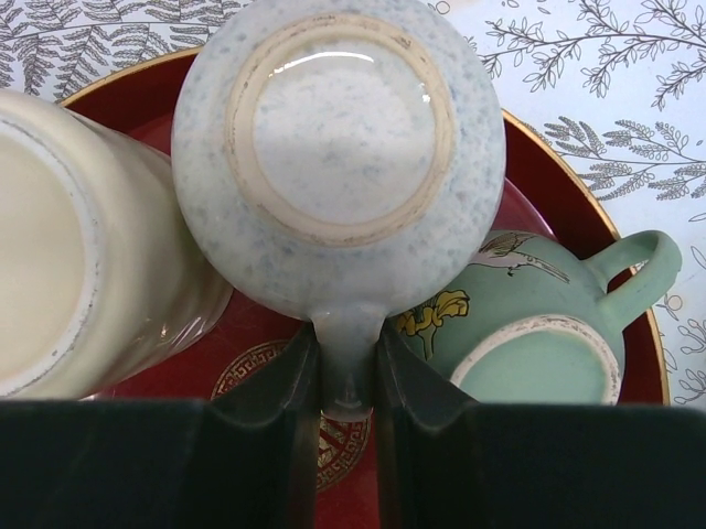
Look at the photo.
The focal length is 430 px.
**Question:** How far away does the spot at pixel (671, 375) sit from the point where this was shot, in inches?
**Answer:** Roughly 7.7 in.

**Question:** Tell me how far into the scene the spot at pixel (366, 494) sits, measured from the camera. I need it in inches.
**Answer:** Roughly 7.5 in.

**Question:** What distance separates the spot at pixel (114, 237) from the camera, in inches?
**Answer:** Roughly 3.9 in.

